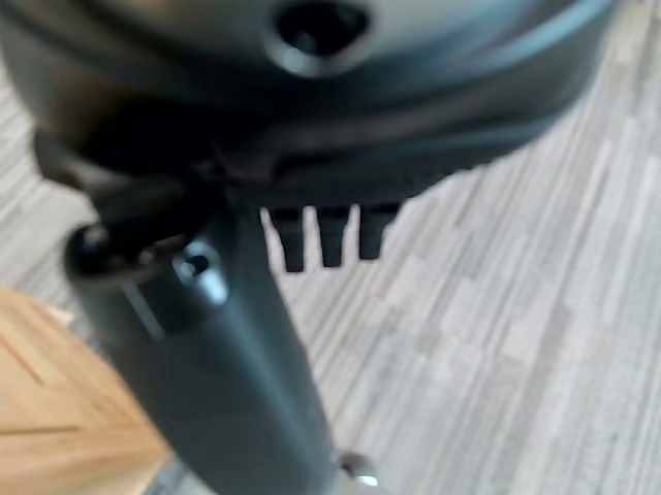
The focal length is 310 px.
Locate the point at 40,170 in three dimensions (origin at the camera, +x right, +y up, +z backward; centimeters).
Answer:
(-6.0, 1.8, -6.5)

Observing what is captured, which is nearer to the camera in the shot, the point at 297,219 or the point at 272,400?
the point at 272,400

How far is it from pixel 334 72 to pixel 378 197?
2.7 cm

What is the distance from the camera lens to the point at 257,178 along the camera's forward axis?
0.191 feet

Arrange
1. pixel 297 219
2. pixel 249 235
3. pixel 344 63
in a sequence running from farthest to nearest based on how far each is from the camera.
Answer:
pixel 297 219
pixel 249 235
pixel 344 63

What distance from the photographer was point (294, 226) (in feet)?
0.32

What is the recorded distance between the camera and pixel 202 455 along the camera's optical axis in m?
0.07

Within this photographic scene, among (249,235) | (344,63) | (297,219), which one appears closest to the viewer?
(344,63)

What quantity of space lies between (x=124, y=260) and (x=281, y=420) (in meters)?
0.05

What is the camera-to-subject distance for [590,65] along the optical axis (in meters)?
0.05

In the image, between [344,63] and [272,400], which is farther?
[272,400]

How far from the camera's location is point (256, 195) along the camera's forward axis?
6.3 cm

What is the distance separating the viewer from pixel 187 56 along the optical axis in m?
0.04

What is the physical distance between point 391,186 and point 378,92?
19 mm

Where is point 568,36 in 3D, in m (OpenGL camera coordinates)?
(0.034, 0.031, -0.043)

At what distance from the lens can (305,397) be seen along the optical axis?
76 millimetres

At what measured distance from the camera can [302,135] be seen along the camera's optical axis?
51 millimetres

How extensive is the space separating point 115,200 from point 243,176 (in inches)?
0.94

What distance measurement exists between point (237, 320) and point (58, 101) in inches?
1.88

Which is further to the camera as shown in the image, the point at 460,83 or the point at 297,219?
the point at 297,219

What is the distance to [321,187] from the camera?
61 millimetres

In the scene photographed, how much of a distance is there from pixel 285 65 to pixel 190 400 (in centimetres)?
6.1

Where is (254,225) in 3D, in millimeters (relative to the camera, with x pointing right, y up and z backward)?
(-17, 7, -69)
